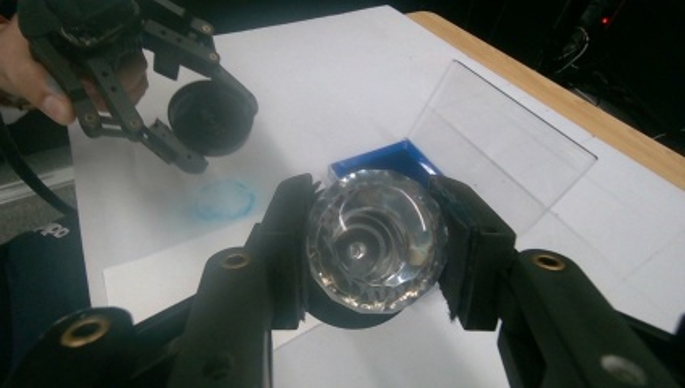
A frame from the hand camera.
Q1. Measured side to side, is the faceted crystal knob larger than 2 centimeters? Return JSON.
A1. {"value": true}

